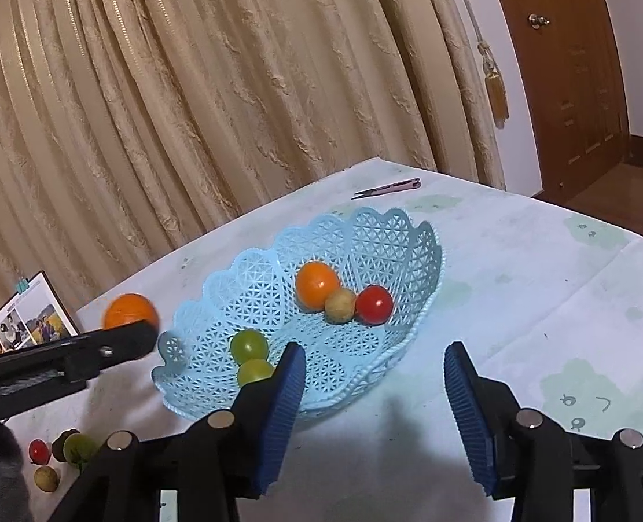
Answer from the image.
Query: I want to know how far the held orange seen at <130, 313> is from point <383, 245>. No need to be exact. Reply in plain English.
Result: Best guess: 190 mm.
Query: So how far away from us is the held orange seen at <130, 313> in this picture? No need to be exact. Reply in plain English.
Result: The held orange seen at <130, 313> sits about 179 mm away.
Query: From this vantage point, how far off is point <488, 396>? No need to be exact. Reply in plain English.
Result: That's 81 mm.
Query: Could you estimate how far point <99, 235> is from the camera? No need to be exact. Reply in plain English.
Result: Approximately 885 mm.
Query: So how far is point <488, 396> from point <99, 235>? No need to be exact. Reply in plain English.
Result: Looks like 1066 mm.
Query: How far into the scene is point <118, 216>, counting from the camera? No need to be exact. Reply in plain English.
Result: Around 819 mm.
